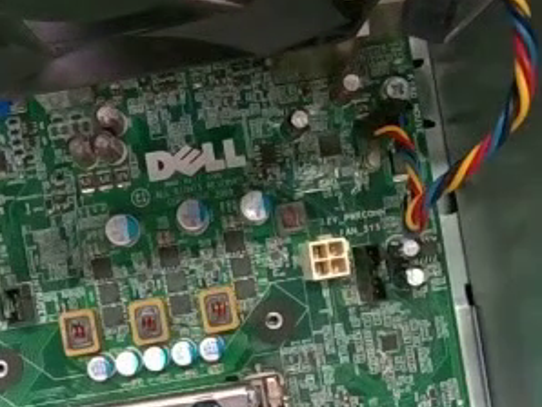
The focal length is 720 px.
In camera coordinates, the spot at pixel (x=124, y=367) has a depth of 180 mm.
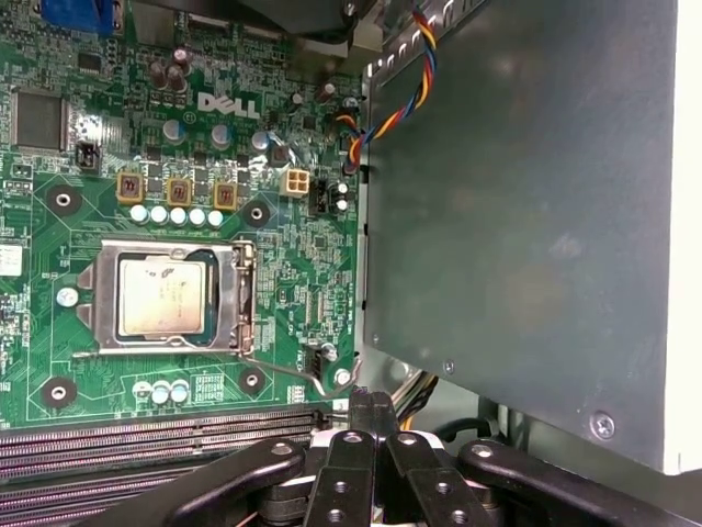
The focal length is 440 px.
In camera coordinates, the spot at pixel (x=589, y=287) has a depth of 103 mm.
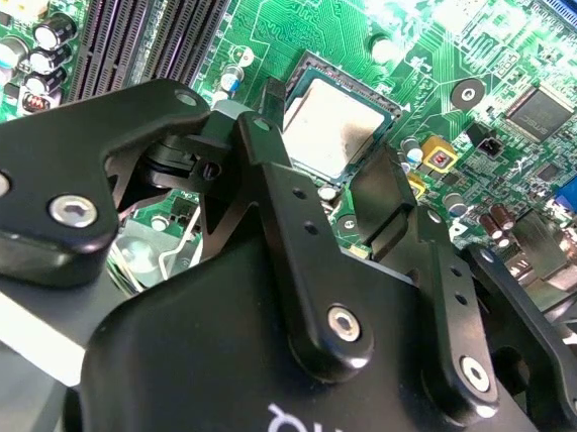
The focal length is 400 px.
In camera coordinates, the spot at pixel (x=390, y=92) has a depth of 143 mm.
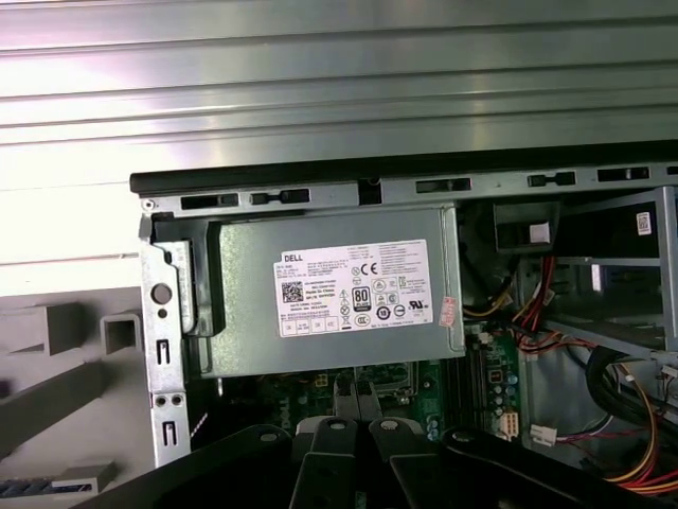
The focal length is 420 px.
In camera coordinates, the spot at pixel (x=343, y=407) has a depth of 143 mm.
